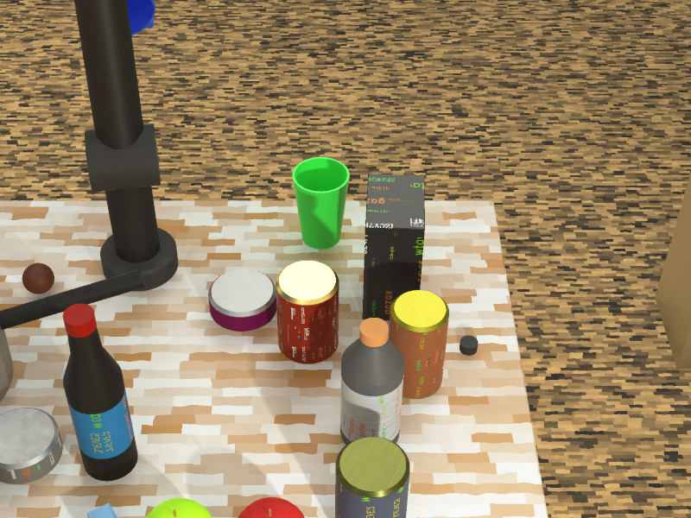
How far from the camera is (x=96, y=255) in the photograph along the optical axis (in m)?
1.462

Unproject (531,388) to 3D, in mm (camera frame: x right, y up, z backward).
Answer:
(415, -288, -2440)

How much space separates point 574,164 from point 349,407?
199.6 centimetres

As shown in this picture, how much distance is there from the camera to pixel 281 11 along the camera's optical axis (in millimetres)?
3614

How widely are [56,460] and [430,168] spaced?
1946 millimetres

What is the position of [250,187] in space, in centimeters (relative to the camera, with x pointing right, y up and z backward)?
(-25.6, 19.1, -294.3)

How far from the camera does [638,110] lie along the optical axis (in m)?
3.222

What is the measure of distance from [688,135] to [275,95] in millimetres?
1204

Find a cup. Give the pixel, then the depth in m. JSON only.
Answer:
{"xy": [320, 205], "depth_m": 1.413}

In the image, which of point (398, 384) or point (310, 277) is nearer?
point (398, 384)

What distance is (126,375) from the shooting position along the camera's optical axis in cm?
131.0

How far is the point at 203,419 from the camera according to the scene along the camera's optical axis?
4.142ft

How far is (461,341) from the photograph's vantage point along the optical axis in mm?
1338

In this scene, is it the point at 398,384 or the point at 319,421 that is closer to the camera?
the point at 398,384

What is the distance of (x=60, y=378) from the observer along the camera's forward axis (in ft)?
4.281

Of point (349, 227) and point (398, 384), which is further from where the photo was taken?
point (349, 227)

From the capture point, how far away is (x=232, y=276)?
4.545ft

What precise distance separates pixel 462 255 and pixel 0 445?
635 mm
